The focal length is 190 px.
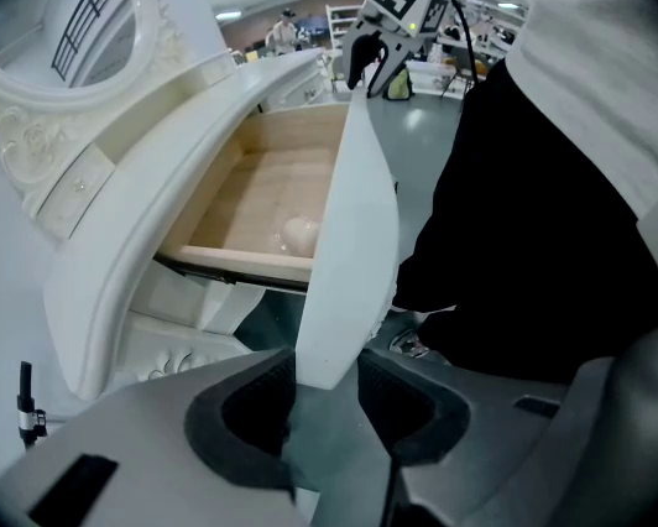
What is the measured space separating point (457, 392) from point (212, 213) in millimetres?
370

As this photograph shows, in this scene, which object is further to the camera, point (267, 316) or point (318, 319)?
point (267, 316)

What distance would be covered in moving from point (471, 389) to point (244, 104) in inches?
14.23

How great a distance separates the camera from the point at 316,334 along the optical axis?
0.10 m

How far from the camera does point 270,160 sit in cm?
33.6

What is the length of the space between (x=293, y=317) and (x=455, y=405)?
2.750 feet

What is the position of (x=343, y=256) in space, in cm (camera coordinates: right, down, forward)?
(0.8, -0.4, 10.5)

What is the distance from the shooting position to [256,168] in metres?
0.33

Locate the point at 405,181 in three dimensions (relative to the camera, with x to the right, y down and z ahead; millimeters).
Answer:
(514, -552, 1144)

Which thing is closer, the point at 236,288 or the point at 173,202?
the point at 173,202

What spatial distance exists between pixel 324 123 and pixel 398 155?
1.25m

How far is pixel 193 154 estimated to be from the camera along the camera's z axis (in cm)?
14.6

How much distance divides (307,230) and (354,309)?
0.336 feet

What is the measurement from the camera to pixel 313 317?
0.10 metres

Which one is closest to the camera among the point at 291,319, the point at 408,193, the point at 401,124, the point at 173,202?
the point at 173,202

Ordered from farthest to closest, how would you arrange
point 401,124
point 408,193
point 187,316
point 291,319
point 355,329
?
point 401,124 > point 408,193 > point 291,319 > point 187,316 > point 355,329

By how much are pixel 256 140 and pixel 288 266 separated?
0.35 meters

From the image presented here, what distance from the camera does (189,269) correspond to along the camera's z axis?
0.642 ft

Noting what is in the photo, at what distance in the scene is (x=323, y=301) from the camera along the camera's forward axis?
10.0 centimetres

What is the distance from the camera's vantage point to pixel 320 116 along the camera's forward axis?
0.28 metres

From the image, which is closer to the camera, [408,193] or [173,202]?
[173,202]

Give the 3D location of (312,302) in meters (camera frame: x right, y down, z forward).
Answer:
(-0.009, 0.021, 0.101)

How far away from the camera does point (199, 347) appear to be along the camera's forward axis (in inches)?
8.31
